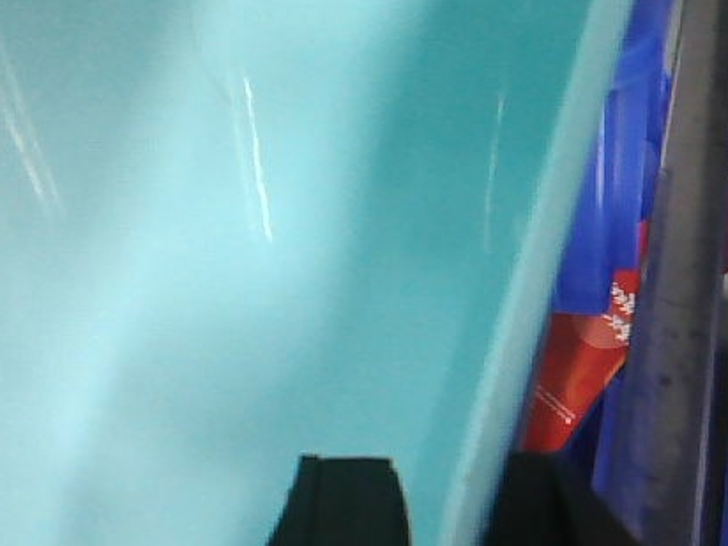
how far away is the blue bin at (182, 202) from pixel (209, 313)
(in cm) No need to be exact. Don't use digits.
three centimetres
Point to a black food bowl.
not visible
